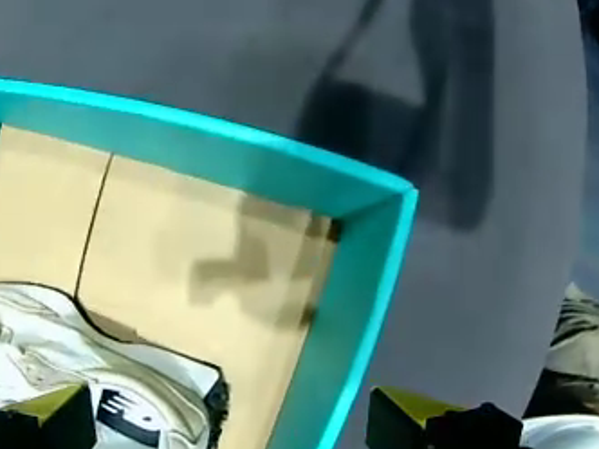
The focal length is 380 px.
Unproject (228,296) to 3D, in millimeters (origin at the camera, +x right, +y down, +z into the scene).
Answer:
(-61, 62, 321)

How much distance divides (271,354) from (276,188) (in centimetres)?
14.7

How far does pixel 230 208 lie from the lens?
32.4 centimetres

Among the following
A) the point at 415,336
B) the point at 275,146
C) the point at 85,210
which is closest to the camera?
the point at 275,146

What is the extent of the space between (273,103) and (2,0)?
15.02 inches

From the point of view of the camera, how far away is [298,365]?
1.042ft

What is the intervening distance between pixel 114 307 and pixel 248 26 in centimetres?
29.6

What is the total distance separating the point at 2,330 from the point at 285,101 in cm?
31.9

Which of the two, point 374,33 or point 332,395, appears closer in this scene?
point 332,395

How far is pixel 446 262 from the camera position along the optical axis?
346 millimetres

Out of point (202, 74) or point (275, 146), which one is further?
point (202, 74)

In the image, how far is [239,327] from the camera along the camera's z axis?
0.32 meters

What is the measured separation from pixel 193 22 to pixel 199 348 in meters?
0.31

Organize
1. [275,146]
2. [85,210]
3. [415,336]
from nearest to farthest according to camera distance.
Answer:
[275,146] → [85,210] → [415,336]

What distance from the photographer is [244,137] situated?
19.1cm

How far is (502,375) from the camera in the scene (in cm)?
35.1

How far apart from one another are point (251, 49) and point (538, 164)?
0.33m

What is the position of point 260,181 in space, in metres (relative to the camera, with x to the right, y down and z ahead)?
(-0.028, -0.031, 0.274)

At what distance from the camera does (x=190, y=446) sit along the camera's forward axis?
0.713ft

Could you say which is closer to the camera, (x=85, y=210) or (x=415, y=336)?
(x=85, y=210)

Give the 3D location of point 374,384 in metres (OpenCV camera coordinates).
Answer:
(0.074, 0.149, 0.334)

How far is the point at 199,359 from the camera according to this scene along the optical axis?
0.32 metres

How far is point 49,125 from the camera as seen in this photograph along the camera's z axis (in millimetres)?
260
